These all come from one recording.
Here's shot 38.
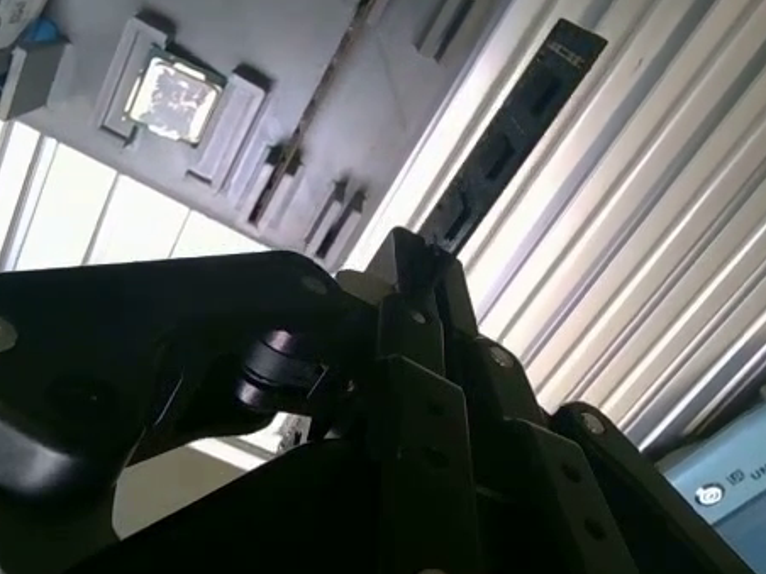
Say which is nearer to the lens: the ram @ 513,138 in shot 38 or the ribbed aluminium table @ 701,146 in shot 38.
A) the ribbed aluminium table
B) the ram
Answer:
B
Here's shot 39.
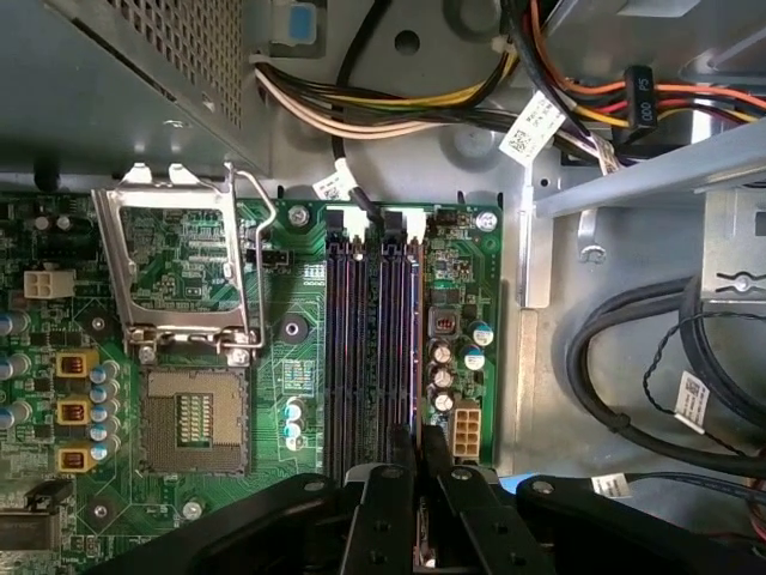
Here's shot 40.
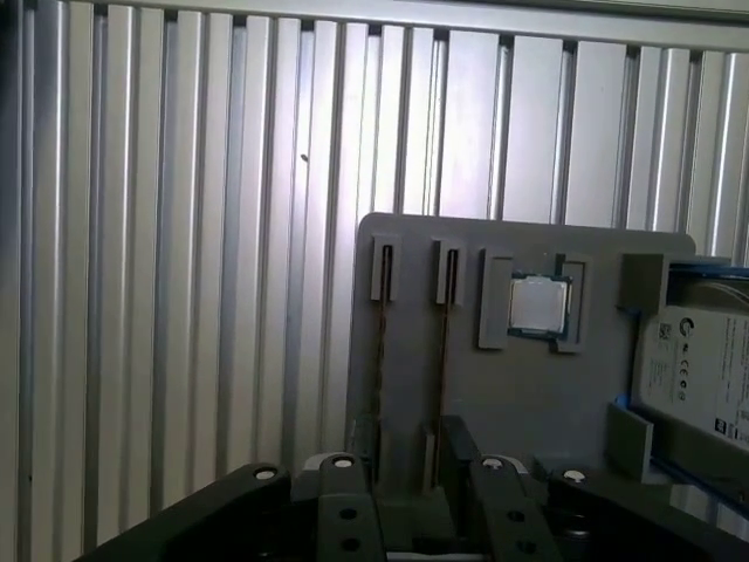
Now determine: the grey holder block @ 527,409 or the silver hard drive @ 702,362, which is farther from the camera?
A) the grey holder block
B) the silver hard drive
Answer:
A
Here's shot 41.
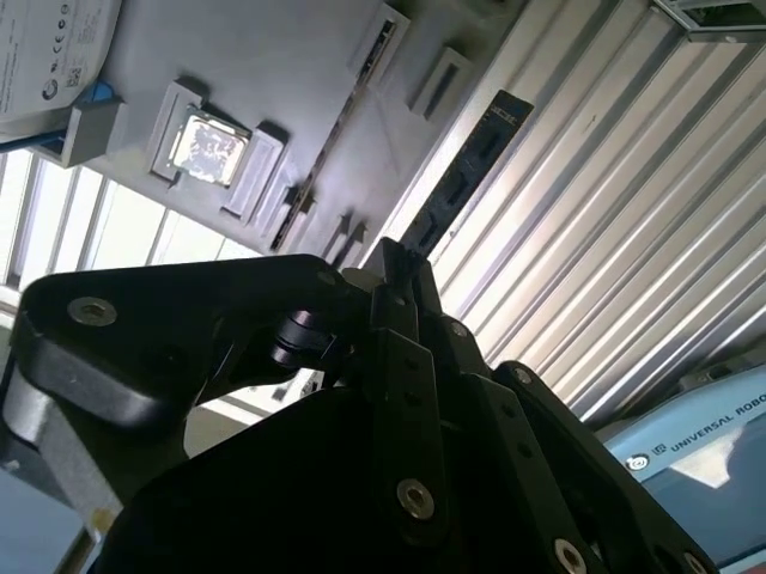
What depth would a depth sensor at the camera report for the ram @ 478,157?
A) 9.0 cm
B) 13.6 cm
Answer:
B
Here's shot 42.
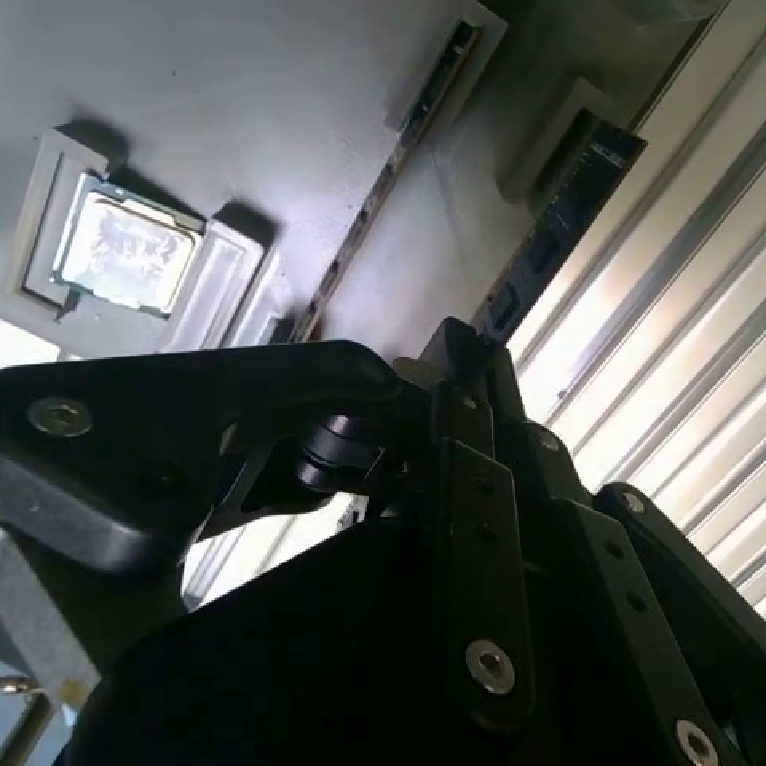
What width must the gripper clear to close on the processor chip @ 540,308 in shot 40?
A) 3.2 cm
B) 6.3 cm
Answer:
A
